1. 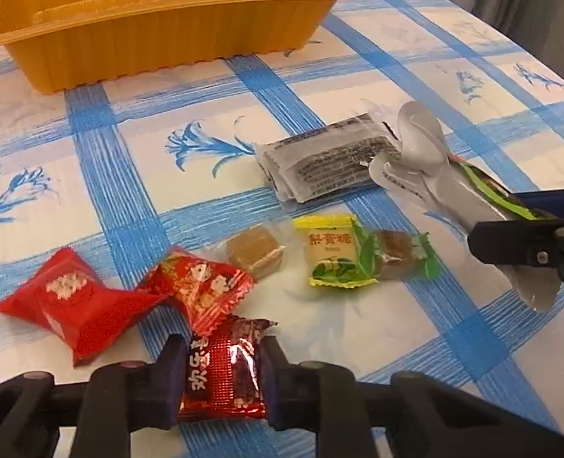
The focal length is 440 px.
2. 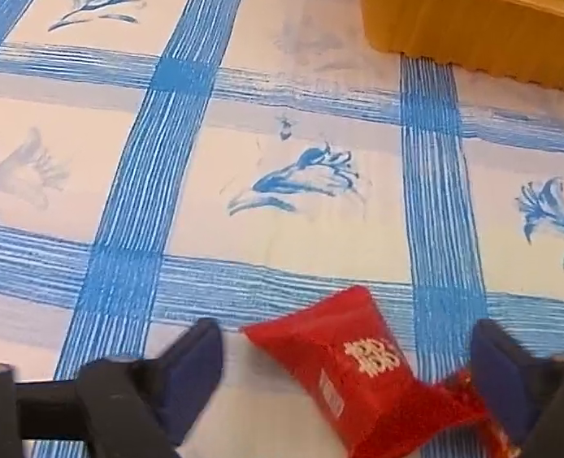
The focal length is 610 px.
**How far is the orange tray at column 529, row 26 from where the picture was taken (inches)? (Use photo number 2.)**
Somewhere near 9.9 inches.

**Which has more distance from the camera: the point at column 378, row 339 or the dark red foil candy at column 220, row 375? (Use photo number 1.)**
That would be the point at column 378, row 339.

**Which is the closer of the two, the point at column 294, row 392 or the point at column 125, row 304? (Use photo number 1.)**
The point at column 294, row 392 is closer to the camera.

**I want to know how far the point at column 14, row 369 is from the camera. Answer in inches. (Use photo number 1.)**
It's about 5.9 inches away.

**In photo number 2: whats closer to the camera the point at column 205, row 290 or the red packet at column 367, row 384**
The red packet at column 367, row 384 is nearer the lens.

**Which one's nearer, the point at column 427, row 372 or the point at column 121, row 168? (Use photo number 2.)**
The point at column 427, row 372 is nearer.

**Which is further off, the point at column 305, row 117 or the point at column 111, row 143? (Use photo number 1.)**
The point at column 305, row 117, it's more distant.

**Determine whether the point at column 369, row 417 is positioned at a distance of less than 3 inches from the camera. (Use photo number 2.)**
No.

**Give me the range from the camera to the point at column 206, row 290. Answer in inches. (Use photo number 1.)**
6.5 inches from the camera.

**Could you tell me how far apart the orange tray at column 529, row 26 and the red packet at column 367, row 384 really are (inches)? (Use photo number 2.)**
7.4 inches

